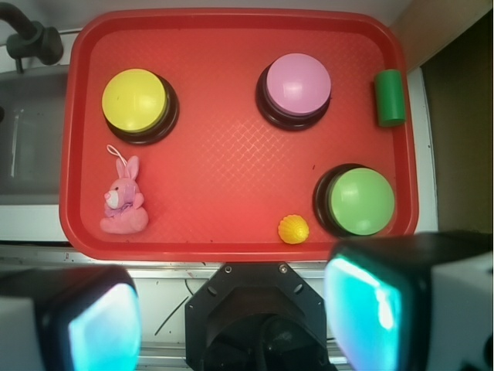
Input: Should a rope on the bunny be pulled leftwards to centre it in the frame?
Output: no
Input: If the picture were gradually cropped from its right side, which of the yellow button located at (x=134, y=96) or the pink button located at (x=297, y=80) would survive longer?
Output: the yellow button
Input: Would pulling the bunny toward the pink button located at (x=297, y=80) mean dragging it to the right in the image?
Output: yes
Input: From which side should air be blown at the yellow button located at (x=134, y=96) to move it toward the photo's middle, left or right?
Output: left
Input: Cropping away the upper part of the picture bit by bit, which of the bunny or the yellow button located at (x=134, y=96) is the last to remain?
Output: the bunny
